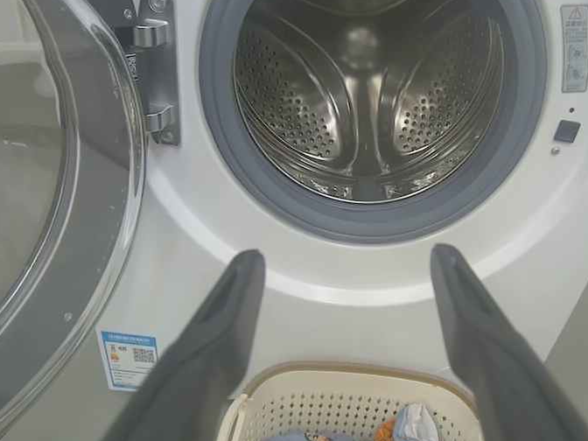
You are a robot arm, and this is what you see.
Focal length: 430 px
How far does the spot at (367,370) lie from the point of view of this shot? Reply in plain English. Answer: In this image, the depth of the spot at (367,370) is roughly 54.5 centimeters.
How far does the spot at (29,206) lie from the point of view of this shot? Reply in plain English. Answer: In this image, the depth of the spot at (29,206) is roughly 30.8 centimeters.
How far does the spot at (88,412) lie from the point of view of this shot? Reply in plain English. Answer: In this image, the depth of the spot at (88,412) is roughly 62.9 centimeters.
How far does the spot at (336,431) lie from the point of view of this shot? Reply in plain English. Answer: In this image, the depth of the spot at (336,431) is roughly 58.3 centimeters.
